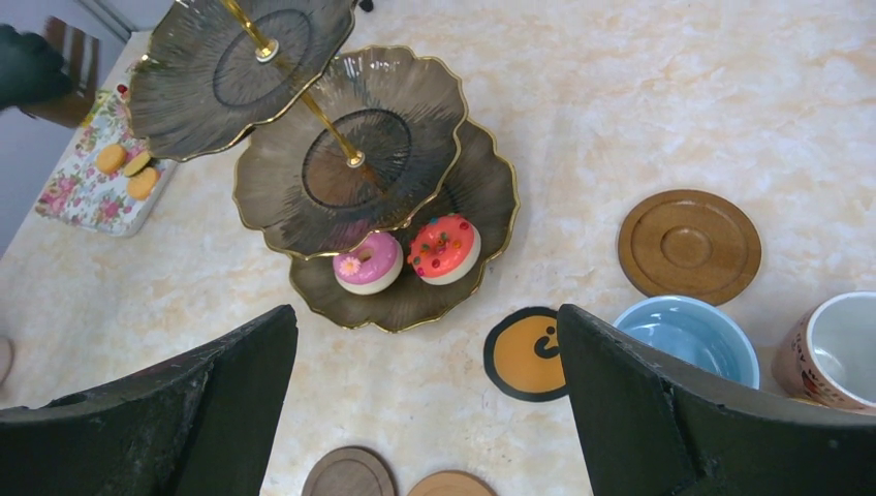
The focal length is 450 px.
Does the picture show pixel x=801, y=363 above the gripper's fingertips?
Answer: no
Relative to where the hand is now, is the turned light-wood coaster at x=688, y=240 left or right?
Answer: right
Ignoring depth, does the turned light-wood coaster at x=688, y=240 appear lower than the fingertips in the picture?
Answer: no
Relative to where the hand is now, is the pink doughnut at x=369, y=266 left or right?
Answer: left
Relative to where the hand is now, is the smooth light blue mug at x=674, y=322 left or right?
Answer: right
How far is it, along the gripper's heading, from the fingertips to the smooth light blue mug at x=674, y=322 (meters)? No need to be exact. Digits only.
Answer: 0.09
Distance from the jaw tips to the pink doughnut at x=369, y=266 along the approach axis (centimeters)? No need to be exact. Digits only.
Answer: 18
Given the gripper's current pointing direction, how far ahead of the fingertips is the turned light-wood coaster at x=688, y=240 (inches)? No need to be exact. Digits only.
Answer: 7
